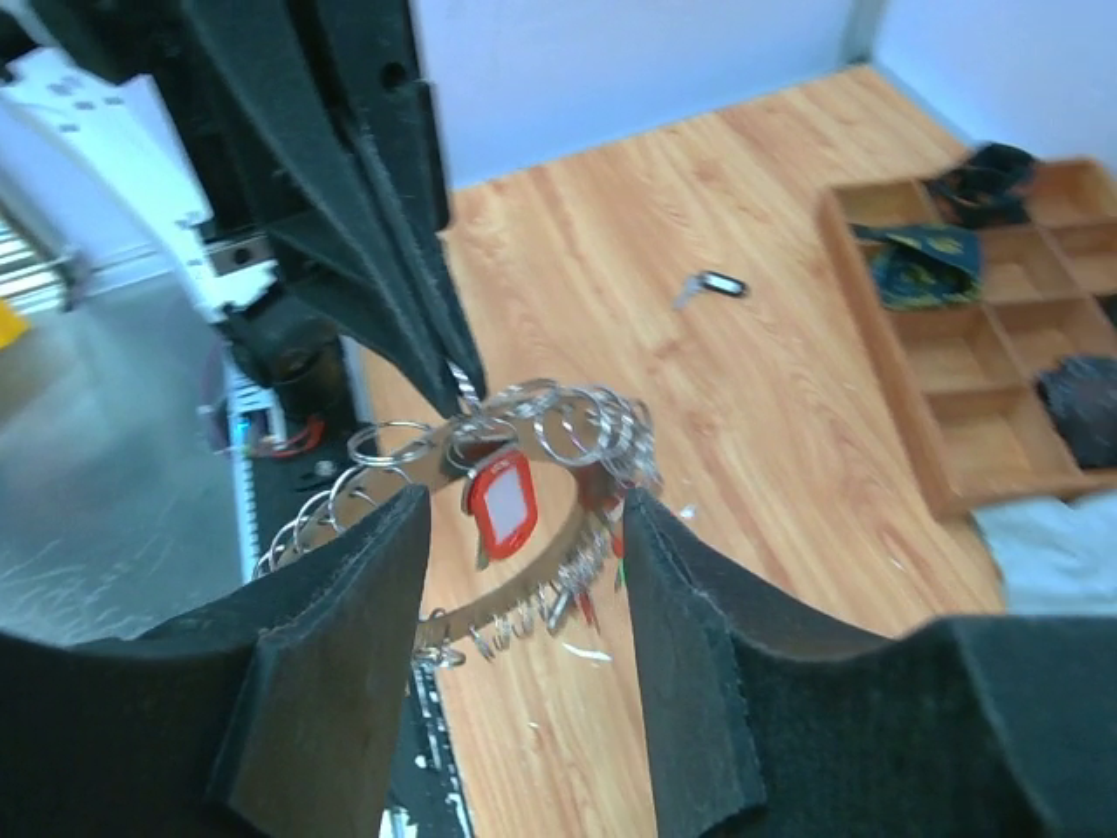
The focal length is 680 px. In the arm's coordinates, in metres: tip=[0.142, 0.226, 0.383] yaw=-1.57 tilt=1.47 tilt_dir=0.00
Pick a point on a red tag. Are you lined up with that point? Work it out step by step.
Red tag: at (501, 489)
Spot straight below the gripper: (584, 756)
Error right in the picture ≈ -0.009 m
Error up in the picture ≈ 0.019 m
Picture right, in the arm's axes = (cos(yaw), sin(yaw)) = (cos(-1.57), sin(-1.57)) = (0.001, -1.000)
Picture up, in the arm's axes = (-sin(yaw), cos(yaw)) = (1.000, 0.001)
Move = error right × picture right + error up × picture up = -0.009 × (0.001, -1.000) + 0.019 × (1.000, 0.001) = (0.019, 0.009) m
New position = tip + move = (0.142, 0.226) + (0.019, 0.009) = (0.161, 0.235) m
Distance to move = √(0.019² + 0.009²) = 0.021 m
Lined up (within 0.02 m)? 0.021 ≥ 0.02, so no
